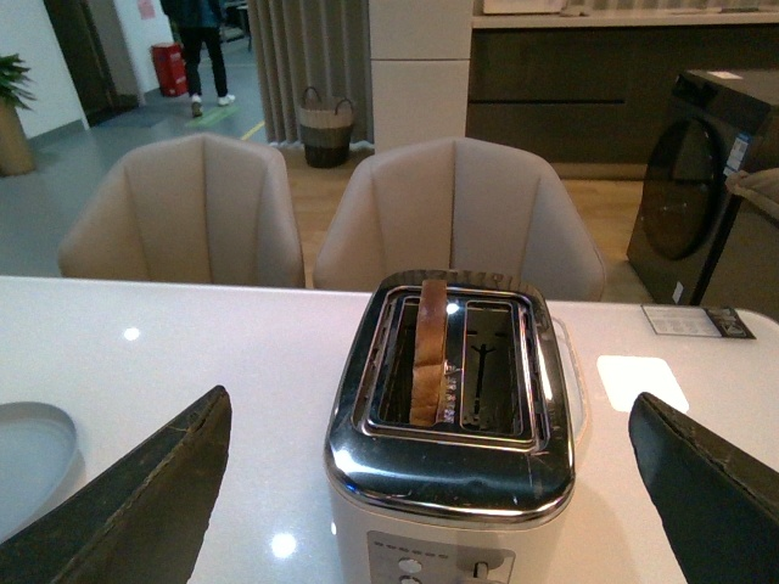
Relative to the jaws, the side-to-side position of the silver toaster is 3.3 cm right.
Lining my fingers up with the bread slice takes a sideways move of 1.6 cm right.
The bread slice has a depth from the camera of 31.0 cm.
